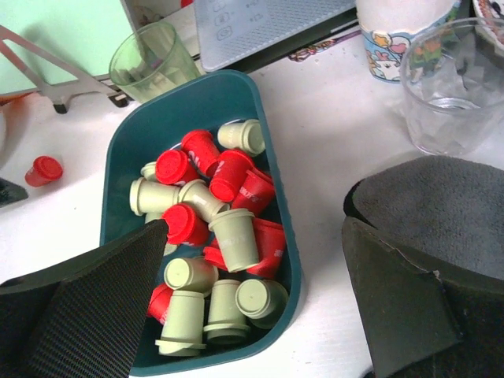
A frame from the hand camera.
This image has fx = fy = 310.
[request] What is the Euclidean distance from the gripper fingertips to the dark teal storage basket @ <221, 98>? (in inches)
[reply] 7.8 in
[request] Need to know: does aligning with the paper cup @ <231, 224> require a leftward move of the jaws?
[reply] yes
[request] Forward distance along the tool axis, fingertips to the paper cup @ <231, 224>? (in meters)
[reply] 0.045 m
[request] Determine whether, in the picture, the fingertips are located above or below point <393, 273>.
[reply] above
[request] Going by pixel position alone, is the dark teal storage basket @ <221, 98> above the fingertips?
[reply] yes
